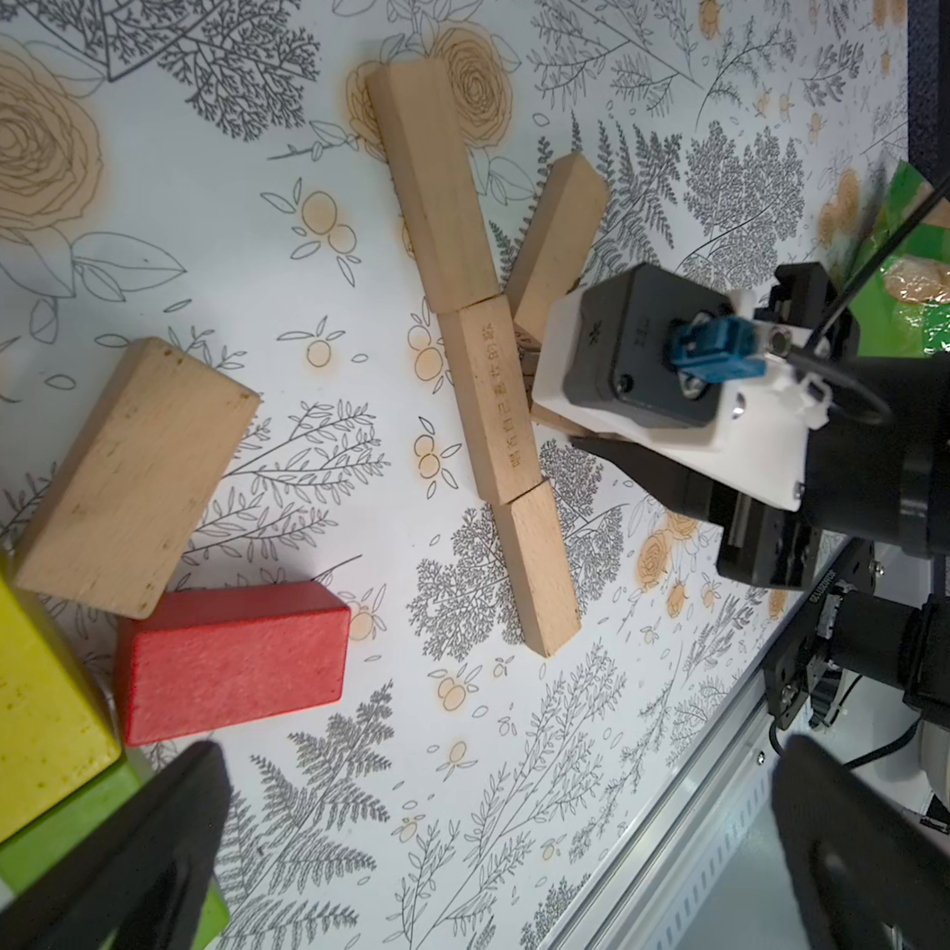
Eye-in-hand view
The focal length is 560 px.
Relative to the end effector, the green block at (x=58, y=830) falls on the left.
In the eye-in-hand camera, the up/down gap between the gripper's aim and the green block at (x=58, y=830) is 1.8 in down.
The left/right displacement of the plain block at (x=103, y=545) relative to the tool tip is 3.6 in left.
The green block at (x=58, y=830) sits 5.1 in from the camera.
In the tool frame, the up-or-down offset from the tool line to the plain block at (x=103, y=545) is 0.4 in up.
The remaining forward travel before the fingers are even with the plain block at (x=103, y=545) is 1.7 in.
